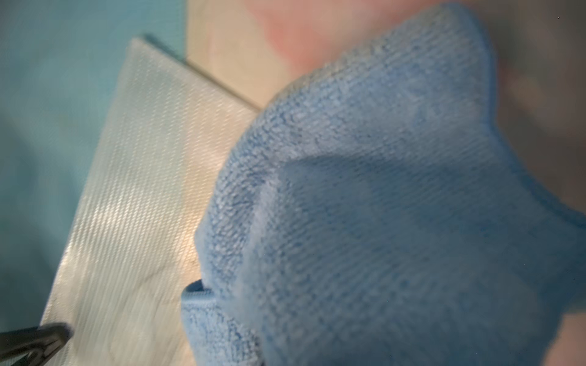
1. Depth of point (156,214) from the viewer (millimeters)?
144 millimeters
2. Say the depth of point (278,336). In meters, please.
0.078 meters
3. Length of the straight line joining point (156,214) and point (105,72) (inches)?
4.0 inches
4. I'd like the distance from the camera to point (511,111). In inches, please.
3.7 inches
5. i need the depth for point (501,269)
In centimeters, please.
8.3 centimeters
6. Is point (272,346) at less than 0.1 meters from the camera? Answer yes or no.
yes
